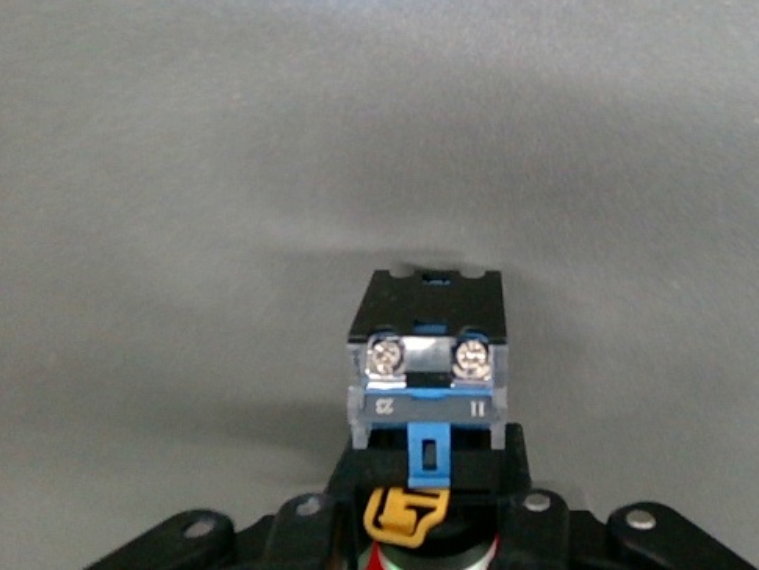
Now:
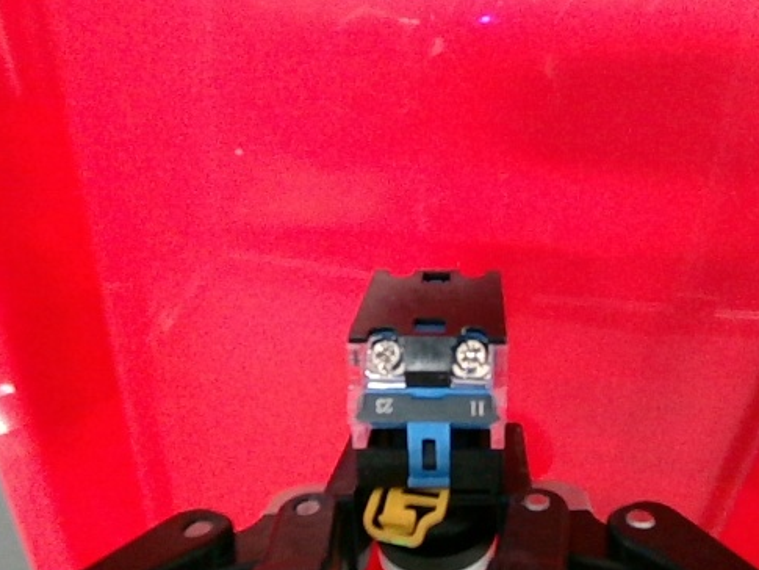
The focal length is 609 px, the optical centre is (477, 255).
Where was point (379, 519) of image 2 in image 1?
moved
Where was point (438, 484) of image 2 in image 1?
moved
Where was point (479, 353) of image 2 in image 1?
moved
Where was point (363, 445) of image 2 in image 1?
on the gripper
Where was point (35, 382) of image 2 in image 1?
out of view
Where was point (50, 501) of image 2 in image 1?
out of view
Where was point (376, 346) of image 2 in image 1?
moved
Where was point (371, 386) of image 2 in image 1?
moved
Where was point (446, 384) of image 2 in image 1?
moved
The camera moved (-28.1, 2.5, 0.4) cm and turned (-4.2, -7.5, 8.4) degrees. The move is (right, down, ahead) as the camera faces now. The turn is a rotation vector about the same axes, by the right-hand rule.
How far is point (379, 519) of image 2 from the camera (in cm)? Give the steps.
Same point in image 1: it moved, so can't triangulate
Depth ~ 11.6 cm
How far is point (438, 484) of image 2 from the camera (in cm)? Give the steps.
Same point in image 1: it moved, so can't triangulate
Depth ~ 11.8 cm
